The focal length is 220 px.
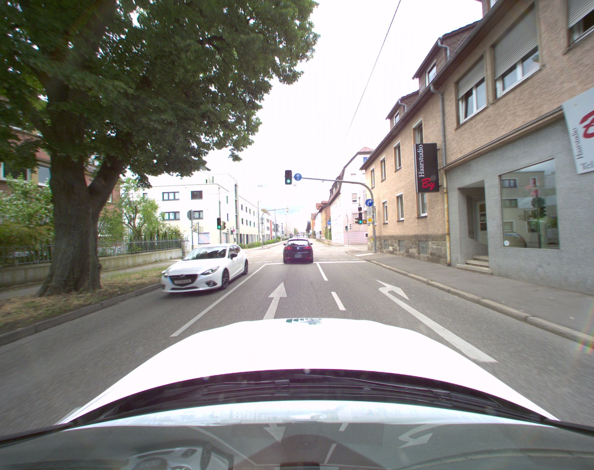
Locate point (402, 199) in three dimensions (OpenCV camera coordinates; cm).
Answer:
(608, -203, 1340)

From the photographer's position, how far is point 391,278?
773 centimetres

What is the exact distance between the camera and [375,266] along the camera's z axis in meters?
10.6

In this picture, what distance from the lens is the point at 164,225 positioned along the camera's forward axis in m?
20.3

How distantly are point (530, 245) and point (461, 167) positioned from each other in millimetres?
3167

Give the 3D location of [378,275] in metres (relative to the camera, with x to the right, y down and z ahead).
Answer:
(2.86, 1.55, 8.25)

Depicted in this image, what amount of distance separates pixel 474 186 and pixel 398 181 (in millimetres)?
5286

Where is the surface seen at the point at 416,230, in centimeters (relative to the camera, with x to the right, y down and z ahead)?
(586, -14, 1134)

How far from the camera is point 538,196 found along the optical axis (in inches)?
228

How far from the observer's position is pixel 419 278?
7.29 m

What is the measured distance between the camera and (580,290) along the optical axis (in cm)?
466

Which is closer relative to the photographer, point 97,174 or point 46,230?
point 97,174

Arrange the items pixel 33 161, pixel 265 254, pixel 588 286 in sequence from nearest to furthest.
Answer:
pixel 588 286, pixel 33 161, pixel 265 254

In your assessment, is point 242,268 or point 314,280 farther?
point 242,268

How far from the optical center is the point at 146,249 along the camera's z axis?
49.6ft

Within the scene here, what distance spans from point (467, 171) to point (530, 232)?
8.44 feet

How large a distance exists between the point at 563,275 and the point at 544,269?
1.17 ft

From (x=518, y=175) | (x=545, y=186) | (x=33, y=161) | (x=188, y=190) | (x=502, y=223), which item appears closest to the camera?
(x=33, y=161)

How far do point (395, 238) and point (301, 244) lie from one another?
5.89 m

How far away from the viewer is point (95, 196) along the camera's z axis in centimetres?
643

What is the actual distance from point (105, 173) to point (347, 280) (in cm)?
827

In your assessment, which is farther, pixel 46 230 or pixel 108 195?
pixel 46 230

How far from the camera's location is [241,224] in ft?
147
